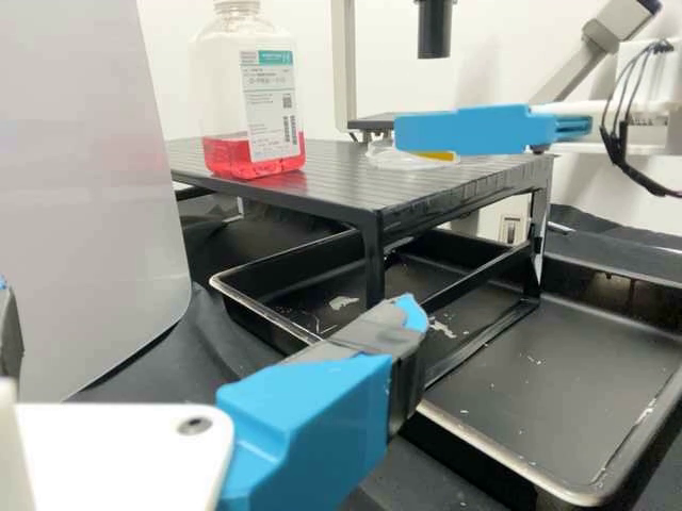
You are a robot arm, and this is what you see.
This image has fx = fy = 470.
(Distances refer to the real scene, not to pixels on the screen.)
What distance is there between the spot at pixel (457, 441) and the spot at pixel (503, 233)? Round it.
41cm.

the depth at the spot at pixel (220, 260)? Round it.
64cm.

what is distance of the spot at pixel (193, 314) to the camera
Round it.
45cm.

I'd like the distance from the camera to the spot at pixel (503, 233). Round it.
62cm.

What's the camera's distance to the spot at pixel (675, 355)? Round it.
38cm.

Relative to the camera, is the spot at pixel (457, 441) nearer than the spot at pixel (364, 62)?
Yes.

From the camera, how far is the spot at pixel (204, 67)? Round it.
39cm.

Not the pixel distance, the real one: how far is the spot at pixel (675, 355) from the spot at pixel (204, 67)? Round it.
44cm.

